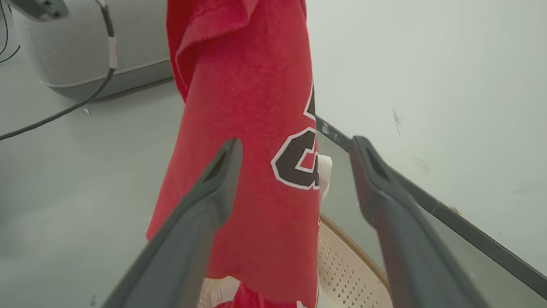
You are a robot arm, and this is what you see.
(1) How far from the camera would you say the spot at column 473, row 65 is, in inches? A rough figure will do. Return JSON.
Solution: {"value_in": 16}
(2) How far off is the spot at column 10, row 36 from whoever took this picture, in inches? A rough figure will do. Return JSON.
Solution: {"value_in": 40}
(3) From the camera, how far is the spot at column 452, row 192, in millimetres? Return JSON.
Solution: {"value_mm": 532}
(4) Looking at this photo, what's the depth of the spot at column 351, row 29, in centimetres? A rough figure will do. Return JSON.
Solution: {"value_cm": 58}
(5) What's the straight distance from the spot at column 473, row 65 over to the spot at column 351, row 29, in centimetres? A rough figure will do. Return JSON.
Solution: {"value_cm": 26}
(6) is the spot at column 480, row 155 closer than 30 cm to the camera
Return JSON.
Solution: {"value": false}
